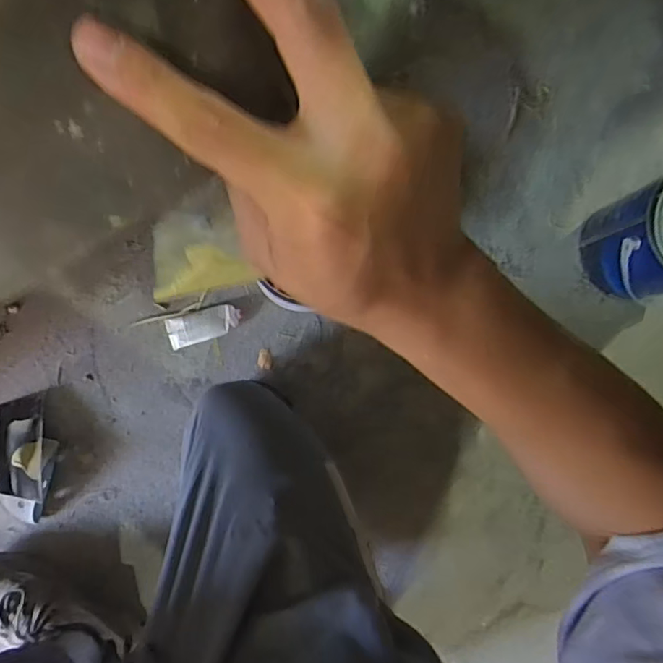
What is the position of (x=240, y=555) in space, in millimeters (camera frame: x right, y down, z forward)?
(-89, 215, 501)

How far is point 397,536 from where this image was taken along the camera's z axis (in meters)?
0.79

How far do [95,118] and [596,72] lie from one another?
845mm

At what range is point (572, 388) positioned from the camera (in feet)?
0.90

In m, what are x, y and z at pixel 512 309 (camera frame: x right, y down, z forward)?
(0.080, -0.009, 0.251)

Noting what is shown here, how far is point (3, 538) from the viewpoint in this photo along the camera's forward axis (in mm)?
707

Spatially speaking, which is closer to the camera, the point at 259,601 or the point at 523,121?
the point at 259,601

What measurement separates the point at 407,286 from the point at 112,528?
68.9cm

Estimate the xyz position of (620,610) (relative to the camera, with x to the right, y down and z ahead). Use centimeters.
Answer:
(13.8, 13.6, 27.2)

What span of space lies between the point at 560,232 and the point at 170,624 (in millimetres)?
699

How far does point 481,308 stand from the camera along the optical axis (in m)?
0.24

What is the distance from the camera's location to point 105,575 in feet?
2.37

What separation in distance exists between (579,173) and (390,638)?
66.9 centimetres

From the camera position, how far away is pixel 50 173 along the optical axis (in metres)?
0.17

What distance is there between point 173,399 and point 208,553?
0.28m

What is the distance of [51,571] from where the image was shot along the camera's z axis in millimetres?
712

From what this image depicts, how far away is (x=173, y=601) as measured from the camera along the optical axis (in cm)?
49.5

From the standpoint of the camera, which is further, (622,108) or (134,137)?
(622,108)

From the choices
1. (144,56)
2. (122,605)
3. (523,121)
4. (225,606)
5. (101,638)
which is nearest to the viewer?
(144,56)

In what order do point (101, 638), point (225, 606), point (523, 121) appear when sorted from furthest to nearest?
point (523, 121) > point (101, 638) > point (225, 606)

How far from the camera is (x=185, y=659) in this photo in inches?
17.93

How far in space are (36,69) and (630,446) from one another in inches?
12.07

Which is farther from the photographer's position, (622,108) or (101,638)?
(622,108)
